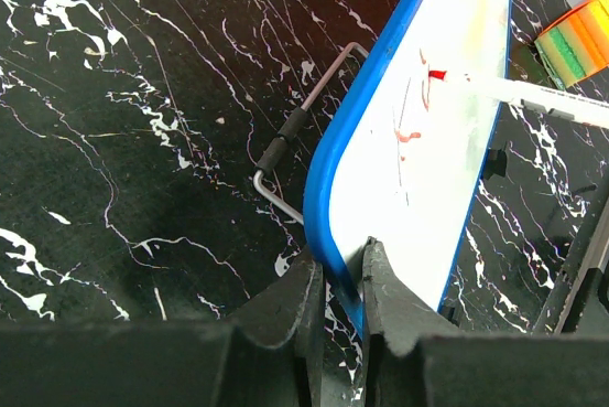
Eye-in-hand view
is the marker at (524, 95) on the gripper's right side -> yes
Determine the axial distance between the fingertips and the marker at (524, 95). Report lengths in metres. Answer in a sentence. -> The gripper's remaining advance to be level with the marker at (524, 95) is 0.063 m.
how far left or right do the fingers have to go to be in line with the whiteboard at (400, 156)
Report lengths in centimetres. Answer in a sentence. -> Measured left/right from the fingertips, the whiteboard at (400, 156) sits 2.1 cm right.
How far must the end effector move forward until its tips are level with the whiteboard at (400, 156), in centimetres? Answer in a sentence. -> Projected onto the approach axis, the distance from the fingertips to the whiteboard at (400, 156) comes to 3.1 cm.
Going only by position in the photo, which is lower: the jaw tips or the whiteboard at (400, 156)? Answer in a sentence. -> In the photo, the jaw tips appear lower than the whiteboard at (400, 156).
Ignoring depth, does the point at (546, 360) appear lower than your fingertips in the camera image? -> Yes.
